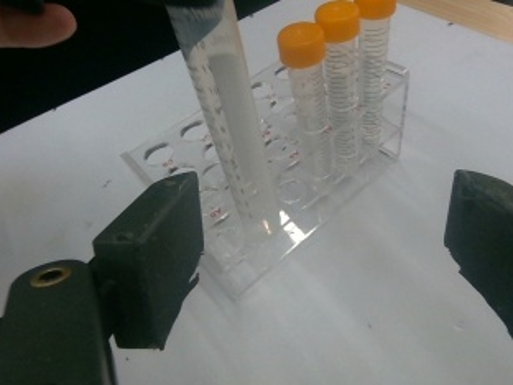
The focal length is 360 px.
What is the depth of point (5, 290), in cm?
23.8
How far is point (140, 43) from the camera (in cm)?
48.7
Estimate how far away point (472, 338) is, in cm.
18.1
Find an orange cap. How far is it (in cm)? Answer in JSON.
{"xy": [300, 37], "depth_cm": 15.3}
